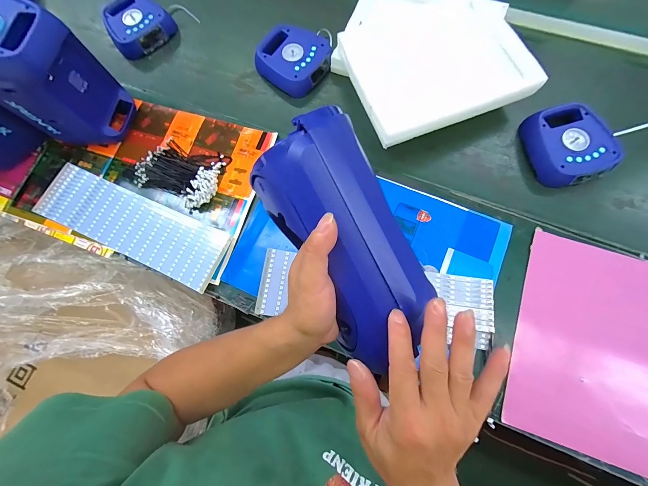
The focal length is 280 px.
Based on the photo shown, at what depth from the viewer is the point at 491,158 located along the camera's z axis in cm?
60.5

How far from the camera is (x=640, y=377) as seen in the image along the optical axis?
50.4cm

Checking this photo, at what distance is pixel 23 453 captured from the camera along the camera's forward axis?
0.632 feet

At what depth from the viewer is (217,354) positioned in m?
0.280

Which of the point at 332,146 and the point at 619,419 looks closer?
the point at 332,146

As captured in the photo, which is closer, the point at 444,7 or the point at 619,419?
the point at 619,419

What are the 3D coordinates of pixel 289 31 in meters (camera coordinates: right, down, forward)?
(-0.084, -0.512, 0.674)

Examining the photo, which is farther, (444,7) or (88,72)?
(444,7)

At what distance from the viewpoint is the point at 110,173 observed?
64.4 centimetres

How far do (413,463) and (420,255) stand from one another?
0.422 meters

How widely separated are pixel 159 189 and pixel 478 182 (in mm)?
727

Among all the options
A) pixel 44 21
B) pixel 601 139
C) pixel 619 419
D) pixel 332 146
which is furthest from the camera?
pixel 601 139

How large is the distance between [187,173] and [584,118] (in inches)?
33.23

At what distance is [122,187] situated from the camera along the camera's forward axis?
2.108ft

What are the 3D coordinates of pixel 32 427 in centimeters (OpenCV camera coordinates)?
(-23.0, 14.6, 22.1)

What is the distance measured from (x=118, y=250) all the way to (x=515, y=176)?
87.6cm

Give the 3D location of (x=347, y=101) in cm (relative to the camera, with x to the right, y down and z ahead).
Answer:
(5.8, -35.0, 69.3)

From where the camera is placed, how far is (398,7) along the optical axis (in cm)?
67.0

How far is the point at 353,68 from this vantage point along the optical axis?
2.000 ft

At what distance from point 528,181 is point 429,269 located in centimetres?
30.8

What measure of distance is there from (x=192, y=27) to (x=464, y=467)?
1.702 meters

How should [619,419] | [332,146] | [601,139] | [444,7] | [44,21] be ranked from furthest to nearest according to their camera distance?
[444,7] → [601,139] → [619,419] → [44,21] → [332,146]

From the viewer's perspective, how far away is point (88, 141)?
637 millimetres
